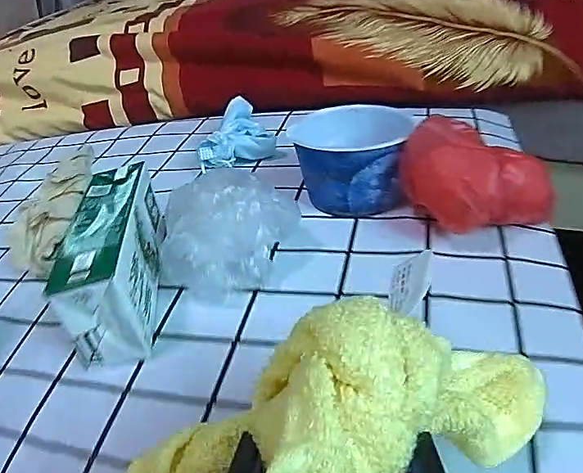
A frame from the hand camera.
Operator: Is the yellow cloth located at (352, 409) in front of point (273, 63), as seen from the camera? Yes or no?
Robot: yes
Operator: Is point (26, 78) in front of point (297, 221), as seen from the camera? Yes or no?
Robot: no
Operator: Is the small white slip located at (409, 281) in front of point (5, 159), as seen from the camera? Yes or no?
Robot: yes
